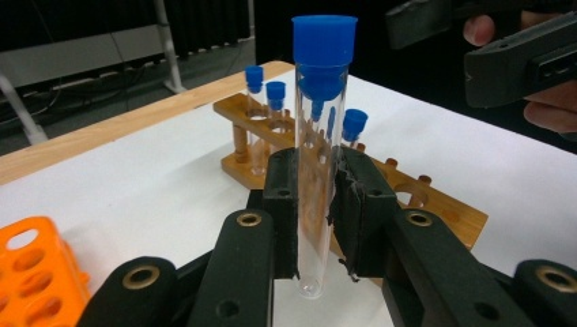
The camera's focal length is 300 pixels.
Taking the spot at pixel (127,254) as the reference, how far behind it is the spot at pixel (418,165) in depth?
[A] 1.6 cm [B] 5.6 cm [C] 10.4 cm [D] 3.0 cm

C

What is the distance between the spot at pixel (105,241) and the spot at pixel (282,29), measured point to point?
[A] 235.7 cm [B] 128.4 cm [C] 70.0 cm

B

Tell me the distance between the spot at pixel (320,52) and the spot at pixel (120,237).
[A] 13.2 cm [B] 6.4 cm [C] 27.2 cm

C

